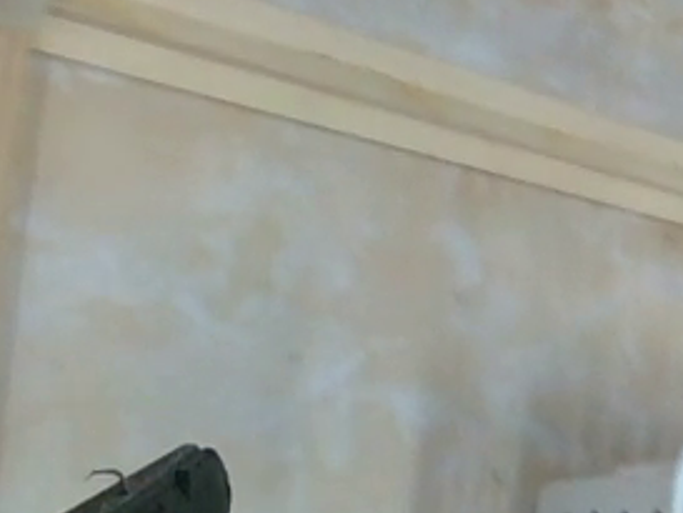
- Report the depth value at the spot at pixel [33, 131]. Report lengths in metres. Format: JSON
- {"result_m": 0.318}
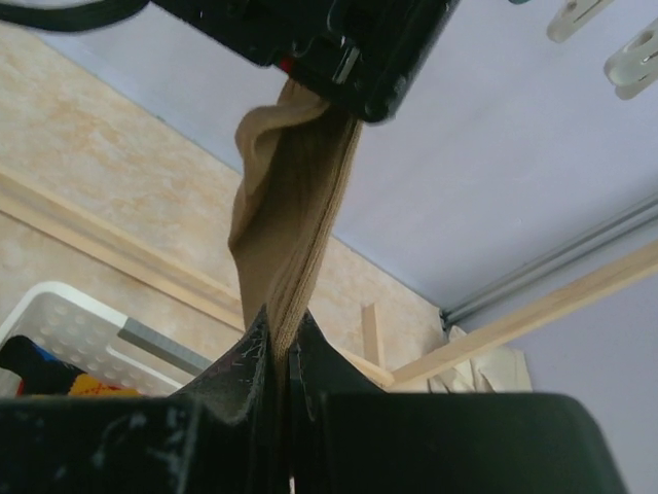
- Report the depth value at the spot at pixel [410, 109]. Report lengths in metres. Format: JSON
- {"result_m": 0.630}
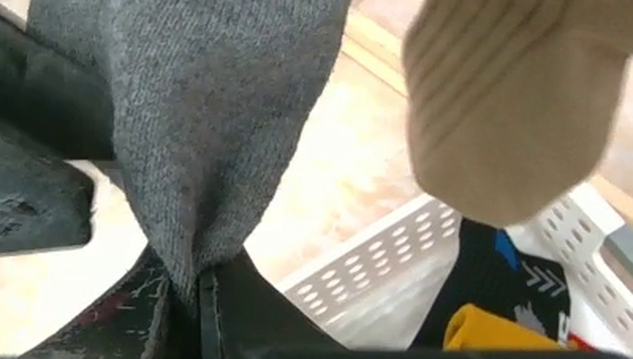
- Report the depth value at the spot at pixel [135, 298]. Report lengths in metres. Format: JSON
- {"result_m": 0.095}
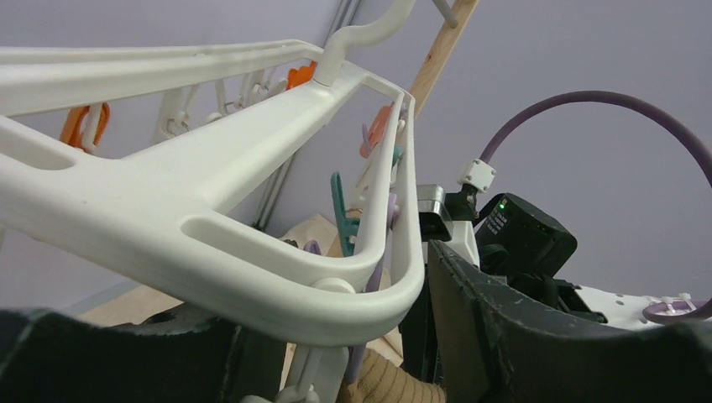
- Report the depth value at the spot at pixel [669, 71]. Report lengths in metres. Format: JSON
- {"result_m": 0.604}
